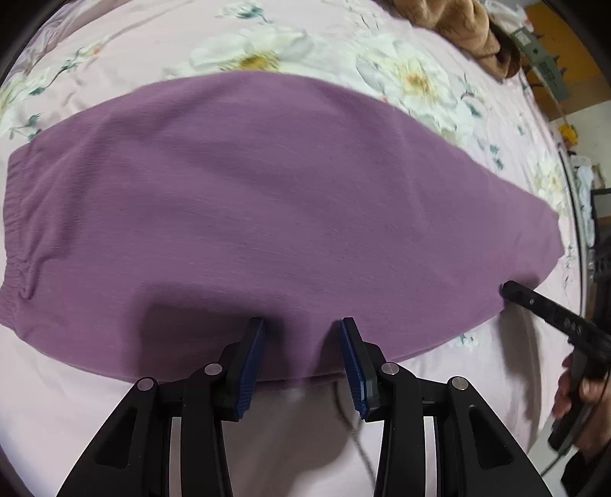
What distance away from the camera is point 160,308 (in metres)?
0.100

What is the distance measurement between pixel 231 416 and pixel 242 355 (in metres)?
0.026

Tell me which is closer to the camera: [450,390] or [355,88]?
[450,390]

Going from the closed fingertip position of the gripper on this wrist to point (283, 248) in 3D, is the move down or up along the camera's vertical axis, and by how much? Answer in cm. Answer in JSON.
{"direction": "up", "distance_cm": 4.1}

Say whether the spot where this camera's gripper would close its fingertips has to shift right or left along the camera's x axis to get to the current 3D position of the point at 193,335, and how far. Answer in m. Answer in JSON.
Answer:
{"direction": "left", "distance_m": 0.056}

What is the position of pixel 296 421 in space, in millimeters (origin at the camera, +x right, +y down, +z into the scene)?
(-5, 100, 122)

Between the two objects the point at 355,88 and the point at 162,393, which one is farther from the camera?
the point at 355,88

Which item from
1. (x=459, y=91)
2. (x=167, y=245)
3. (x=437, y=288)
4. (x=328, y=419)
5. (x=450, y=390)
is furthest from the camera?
(x=459, y=91)

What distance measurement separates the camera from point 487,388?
17.3 centimetres

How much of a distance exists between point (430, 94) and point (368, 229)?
23.8 centimetres

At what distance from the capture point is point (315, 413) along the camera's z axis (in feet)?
0.411

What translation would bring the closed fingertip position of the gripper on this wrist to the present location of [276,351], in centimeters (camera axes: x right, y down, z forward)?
(-1.5, 1.4, -1.1)

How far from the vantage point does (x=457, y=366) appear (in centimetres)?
16.3

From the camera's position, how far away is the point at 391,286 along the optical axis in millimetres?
141

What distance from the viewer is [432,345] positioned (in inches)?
6.11

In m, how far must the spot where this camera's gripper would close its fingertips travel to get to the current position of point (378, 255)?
0.059

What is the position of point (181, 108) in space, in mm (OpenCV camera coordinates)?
(-68, -83, 96)

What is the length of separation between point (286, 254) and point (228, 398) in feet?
0.248

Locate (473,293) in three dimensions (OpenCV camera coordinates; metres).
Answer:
(0.154, 0.029, 0.173)

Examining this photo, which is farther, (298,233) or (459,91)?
(459,91)

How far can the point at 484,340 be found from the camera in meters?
0.181

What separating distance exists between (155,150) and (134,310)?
0.084 meters

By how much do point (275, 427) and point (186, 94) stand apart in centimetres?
20.3

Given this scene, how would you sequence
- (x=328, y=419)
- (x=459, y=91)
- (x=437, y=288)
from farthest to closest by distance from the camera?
(x=459, y=91) → (x=437, y=288) → (x=328, y=419)

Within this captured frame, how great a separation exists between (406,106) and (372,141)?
0.402 feet

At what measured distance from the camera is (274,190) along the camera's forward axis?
117 millimetres

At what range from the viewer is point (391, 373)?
0.239ft
